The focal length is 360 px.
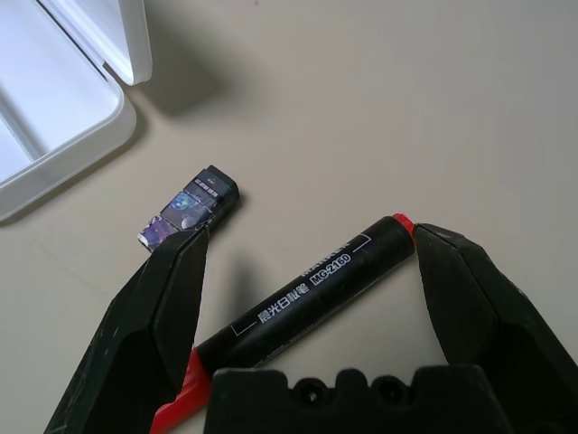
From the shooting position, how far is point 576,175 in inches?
6.18

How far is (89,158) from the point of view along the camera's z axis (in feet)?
0.53

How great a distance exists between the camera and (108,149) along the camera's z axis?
0.538 feet

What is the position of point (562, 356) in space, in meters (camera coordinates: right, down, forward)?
(0.053, 0.027, 0.068)

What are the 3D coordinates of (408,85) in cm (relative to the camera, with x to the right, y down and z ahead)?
(6.2, -6.6, 17.7)

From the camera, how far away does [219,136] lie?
0.17 m

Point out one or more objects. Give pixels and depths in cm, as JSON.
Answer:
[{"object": "red marker", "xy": [308, 290], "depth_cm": 12.8}, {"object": "small blue-grey block", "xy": [187, 209], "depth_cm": 14.2}]

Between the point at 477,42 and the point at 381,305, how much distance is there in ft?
0.50

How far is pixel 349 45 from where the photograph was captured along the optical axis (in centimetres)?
18.8

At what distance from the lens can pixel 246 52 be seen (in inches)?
7.58

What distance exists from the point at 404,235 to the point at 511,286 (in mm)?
55

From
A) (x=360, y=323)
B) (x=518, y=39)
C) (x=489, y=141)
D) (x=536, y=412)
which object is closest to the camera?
(x=536, y=412)

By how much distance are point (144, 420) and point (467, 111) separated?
0.587 ft

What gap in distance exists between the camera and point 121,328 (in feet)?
0.24

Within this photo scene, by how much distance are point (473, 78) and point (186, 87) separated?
14.6cm

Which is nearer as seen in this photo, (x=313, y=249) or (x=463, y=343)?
(x=463, y=343)

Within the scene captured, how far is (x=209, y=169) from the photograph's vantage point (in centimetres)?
14.8

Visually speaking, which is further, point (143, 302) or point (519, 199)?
point (519, 199)
